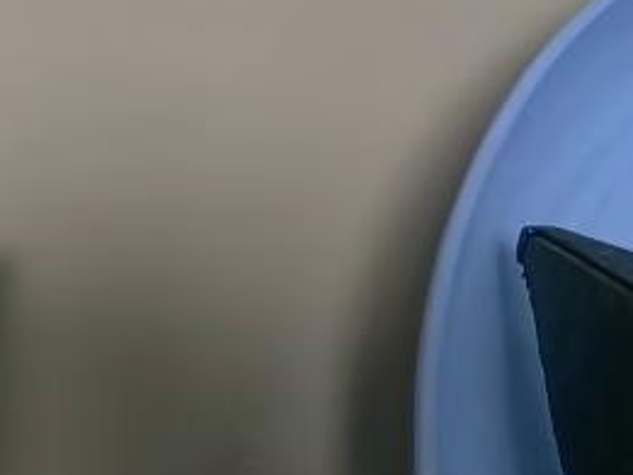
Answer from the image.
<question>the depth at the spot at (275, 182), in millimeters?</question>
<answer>156mm</answer>
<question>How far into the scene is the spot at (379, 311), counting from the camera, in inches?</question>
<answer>5.8in</answer>
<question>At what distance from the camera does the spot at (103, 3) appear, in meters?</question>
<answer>0.166m</answer>
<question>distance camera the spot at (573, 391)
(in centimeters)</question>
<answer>11.5cm</answer>
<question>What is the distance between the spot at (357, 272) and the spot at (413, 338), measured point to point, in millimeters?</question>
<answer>13mm</answer>
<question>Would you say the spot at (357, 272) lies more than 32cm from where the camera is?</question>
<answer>No</answer>
